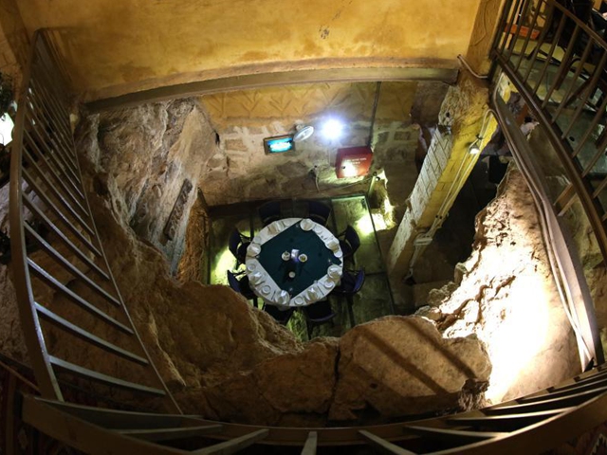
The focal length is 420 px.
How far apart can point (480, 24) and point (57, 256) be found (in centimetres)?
496

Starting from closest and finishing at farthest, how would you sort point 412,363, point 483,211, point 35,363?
point 35,363 → point 412,363 → point 483,211

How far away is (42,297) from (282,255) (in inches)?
192

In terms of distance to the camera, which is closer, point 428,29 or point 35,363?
point 35,363

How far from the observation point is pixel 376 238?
943cm

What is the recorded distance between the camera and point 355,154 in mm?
8379

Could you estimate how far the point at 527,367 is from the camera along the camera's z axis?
13.2 feet

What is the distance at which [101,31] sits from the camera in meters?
4.47

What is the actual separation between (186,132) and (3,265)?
12.2ft

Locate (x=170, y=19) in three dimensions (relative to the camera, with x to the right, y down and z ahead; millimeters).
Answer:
(-1421, -2222, 4487)

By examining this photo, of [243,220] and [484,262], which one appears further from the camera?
[243,220]

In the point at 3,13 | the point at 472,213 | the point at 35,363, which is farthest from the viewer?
the point at 472,213

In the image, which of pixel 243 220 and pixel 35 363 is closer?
pixel 35 363

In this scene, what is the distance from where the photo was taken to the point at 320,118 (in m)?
8.04

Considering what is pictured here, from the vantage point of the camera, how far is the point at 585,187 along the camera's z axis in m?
3.30

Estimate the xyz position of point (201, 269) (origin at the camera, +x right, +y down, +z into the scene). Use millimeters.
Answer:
(-2202, 913, 9079)

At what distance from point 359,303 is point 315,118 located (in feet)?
12.8

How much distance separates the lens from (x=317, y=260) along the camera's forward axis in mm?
8027

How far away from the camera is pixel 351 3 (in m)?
4.65

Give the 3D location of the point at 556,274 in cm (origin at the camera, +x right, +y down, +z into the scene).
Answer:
(245, 45, 399)

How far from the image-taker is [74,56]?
458 centimetres

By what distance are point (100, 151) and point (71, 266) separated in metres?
2.85

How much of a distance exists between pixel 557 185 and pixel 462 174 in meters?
2.18
